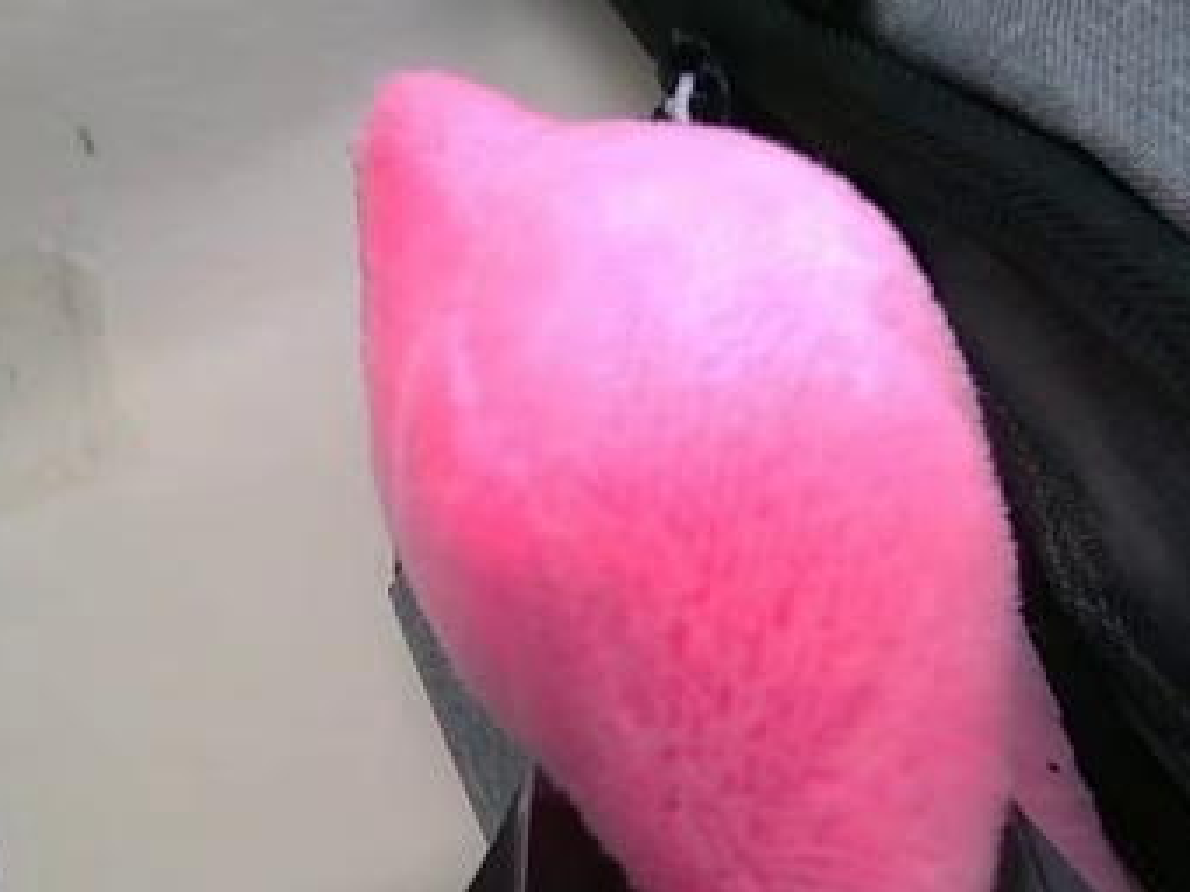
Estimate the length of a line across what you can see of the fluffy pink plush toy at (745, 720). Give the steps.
True size ≈ 2.4 cm
Endpoints: (568, 790), (1018, 615)
Size in pixels = √((1018 − 568)² + (790 − 615)²) = 483 px
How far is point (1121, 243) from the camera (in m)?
0.10
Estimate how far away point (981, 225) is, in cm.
10.5
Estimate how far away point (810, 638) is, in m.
0.06
